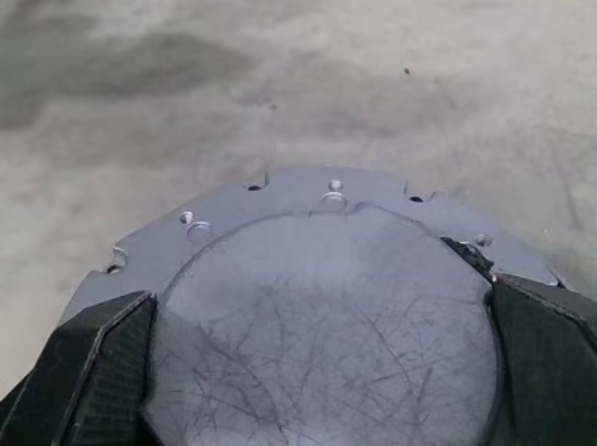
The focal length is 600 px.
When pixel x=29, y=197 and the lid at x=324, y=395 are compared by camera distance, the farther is pixel x=29, y=197.
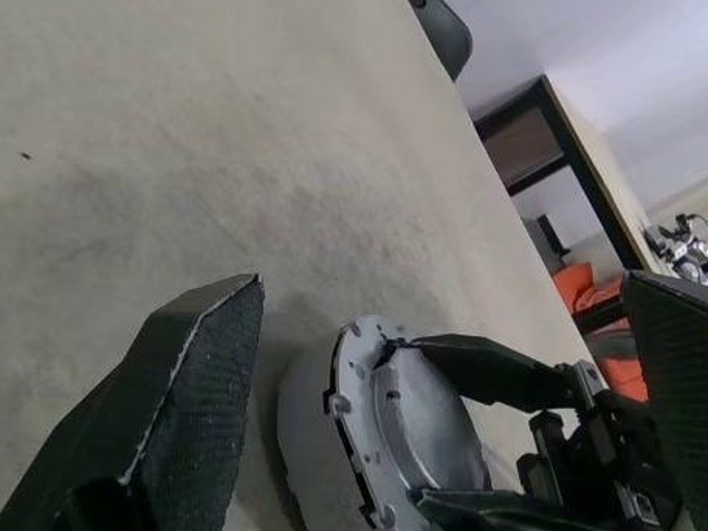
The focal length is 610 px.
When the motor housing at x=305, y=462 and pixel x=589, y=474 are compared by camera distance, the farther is pixel x=589, y=474.
